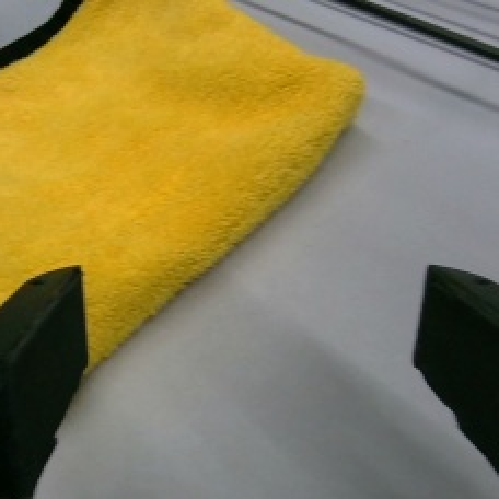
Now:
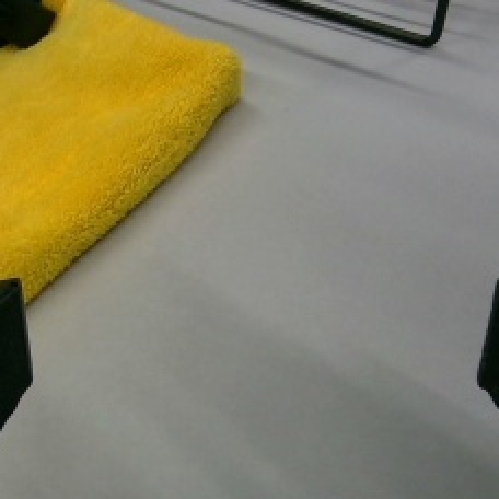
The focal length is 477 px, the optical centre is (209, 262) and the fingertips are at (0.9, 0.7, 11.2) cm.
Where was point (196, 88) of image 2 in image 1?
[319, 114]
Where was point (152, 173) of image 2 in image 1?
[268, 205]
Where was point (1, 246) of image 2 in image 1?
[108, 276]
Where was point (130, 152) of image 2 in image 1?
[247, 179]
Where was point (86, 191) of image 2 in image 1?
[199, 220]
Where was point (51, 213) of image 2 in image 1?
[161, 242]
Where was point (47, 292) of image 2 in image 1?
[147, 326]
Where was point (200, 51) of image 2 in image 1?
[323, 71]
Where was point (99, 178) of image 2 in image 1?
[213, 206]
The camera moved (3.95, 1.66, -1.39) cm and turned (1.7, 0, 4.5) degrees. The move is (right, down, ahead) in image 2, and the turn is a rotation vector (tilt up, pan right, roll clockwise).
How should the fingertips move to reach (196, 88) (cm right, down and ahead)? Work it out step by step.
Same point in image 1: (319, 114)
Lens distortion: small
Corrected for the turn = (319, 114) rotated by (-1.7, 0, -4.5) degrees = (307, 121)
Parallax in x = 307 - 196 = 111 px
Pixels from centre = 307 - 209 = 98 px
Depth = (focal length × move right - pixels from centre × move ahead) / parallax = (477 × 3.95 - 98 × (-1.39)) / 111 = (1884.15 - (-136.22)) / 111 = 2020.37 / 111 = 18.2 cm
Right of the camera = (x - centre x) × depth / focal length = (196 - 209) × 18.2 / 477 = -0.5 cm
Down from the camera = (y - centre y) × depth / focal length = (88 - 262) × 18.2 / 477 = -6.6 cm
Offset = (right, down, depth) - fingertips = (-0.5, -6.6, 18.2) - (0.9, 0.7, 11.2) = (-1.4, -7.3, 7.0) cm
Would the fingertips close on that exact spot? no
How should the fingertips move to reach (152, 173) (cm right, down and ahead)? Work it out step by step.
Same point in image 1: (268, 205)
Lens distortion: small
Corrected for the turn = (268, 205) rotated by (-1.7, 0, -4.5) degrees = (264, 215)
Parallax in x = 264 - 152 = 112 px
Pixels from centre = 264 - 209 = 55 px
Depth = (focal length × move right - pixels from centre × move ahead) / parallax = (477 × 3.95 - 55 × (-1.39)) / 112 = (1884.15 - (-76.45)) / 112 = 1960.6 / 112 = 17.5 cm
Right of the camera = (x - centre x) × depth / focal length = (152 - 209) × 17.5 / 477 = -2.1 cm
Down from the camera = (y - centre y) × depth / focal length = (173 - 262) × 17.5 / 477 = -3.3 cm
Offset = (right, down, depth) - fingertips = (-2.1, -3.3, 17.5) - (0.9, 0.7, 11.2) = (-3.0, -4.0, 6.3) cm
Would the fingertips close on that exact spot? no
